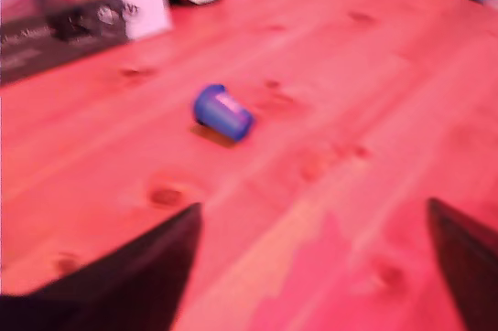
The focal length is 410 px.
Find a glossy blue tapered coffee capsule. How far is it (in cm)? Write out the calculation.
Location: (216, 111)
Endpoints: (197, 97), (251, 124)
Span in the image = √((251 − 197)² + (124 − 97)²) = 60 px
Actual span ≈ 4.6 cm
Distance = focal length × actual span ÷ span in the image = 410 × 4.6 ÷ 60 = 31.4 cm
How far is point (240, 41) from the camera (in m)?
0.438
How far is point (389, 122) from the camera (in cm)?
35.7
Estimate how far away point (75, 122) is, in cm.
32.5
